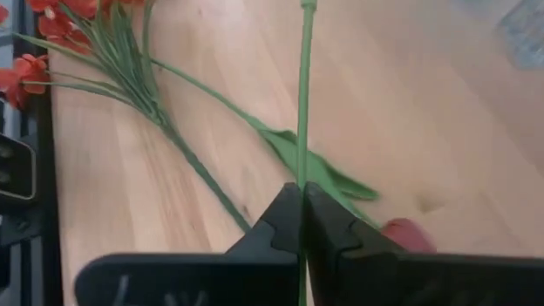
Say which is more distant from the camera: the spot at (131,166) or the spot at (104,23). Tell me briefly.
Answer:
The spot at (104,23), by depth.
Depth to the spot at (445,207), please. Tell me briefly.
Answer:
It's roughly 18.4 cm from the lens.
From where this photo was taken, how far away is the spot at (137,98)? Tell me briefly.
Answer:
It's roughly 21.6 cm from the lens.
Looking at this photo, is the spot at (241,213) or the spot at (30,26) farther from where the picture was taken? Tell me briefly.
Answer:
The spot at (30,26) is deeper.
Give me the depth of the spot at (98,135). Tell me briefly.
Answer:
It's 21.6 cm away.
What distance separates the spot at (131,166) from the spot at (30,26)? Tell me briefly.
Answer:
The distance is about 19.1 cm.
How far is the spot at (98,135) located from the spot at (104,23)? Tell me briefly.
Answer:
About 9.9 cm apart.
